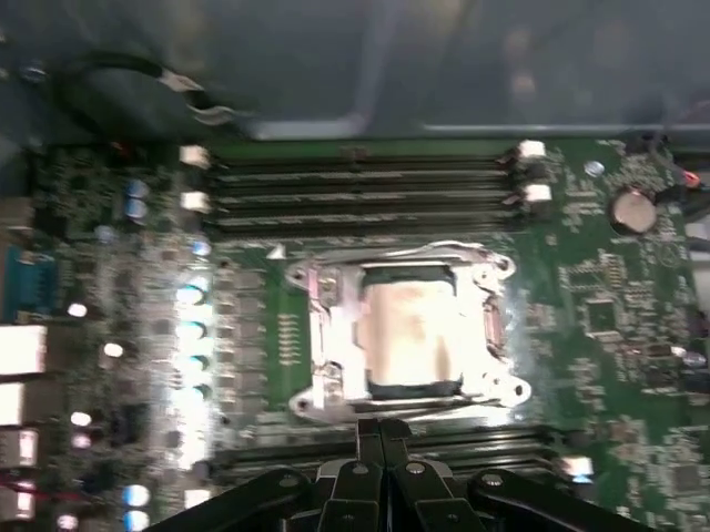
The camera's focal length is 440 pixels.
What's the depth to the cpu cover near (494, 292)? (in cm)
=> around 19.5 centimetres
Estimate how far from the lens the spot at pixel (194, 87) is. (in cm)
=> around 16.5 centimetres
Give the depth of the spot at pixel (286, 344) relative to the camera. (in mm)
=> around 188 millimetres
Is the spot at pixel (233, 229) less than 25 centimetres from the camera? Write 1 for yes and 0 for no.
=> 1
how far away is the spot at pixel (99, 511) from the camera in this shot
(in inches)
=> around 6.7 inches
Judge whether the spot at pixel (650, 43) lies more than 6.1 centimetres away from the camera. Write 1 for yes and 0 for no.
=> 1
